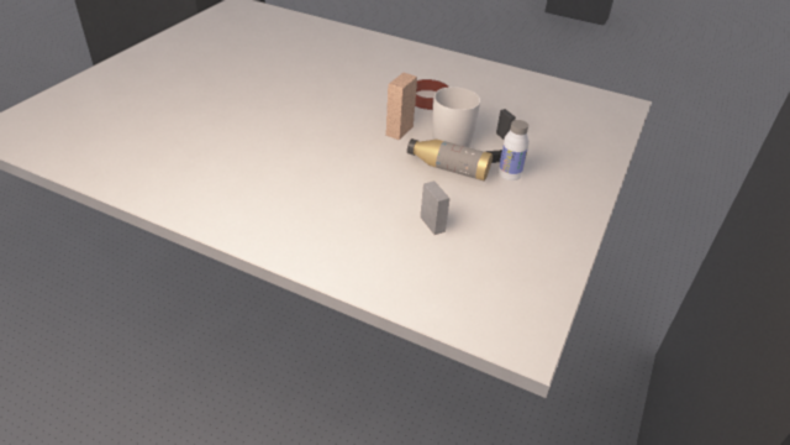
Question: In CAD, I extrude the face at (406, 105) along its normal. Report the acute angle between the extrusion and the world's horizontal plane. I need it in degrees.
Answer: 0

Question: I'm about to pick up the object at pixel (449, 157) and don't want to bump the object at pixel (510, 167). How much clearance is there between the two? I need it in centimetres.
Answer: 1.6

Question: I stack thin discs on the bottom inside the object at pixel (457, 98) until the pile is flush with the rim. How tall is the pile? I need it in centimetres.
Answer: 9.9

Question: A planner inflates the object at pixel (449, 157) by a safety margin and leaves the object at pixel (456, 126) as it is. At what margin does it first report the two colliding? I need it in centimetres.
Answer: 1.7

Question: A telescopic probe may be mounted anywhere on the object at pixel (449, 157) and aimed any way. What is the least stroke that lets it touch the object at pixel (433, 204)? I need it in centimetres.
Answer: 11.7

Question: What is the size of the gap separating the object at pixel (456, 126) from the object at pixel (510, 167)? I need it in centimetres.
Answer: 7.5

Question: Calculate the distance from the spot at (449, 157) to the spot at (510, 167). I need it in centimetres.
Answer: 11.2

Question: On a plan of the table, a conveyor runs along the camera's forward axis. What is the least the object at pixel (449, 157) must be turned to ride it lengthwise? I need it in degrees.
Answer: 69

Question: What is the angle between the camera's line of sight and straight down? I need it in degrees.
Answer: 50

